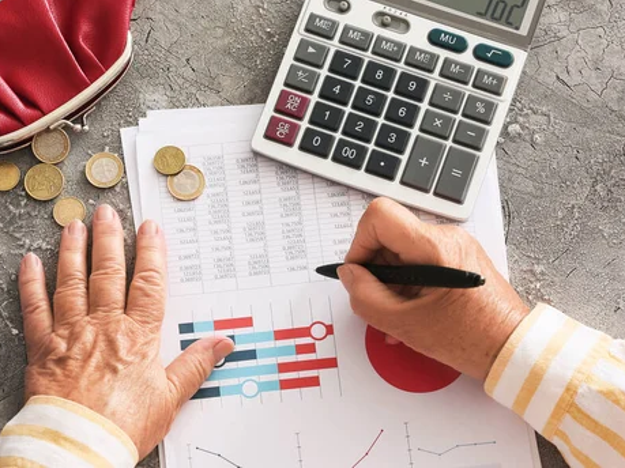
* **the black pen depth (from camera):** 28.5 inches
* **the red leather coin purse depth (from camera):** 31.0 inches
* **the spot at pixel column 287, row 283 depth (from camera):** 30.9 inches
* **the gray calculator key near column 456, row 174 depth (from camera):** 30.6 inches
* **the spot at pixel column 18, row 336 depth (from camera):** 30.7 inches
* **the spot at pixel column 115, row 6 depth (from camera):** 31.2 inches
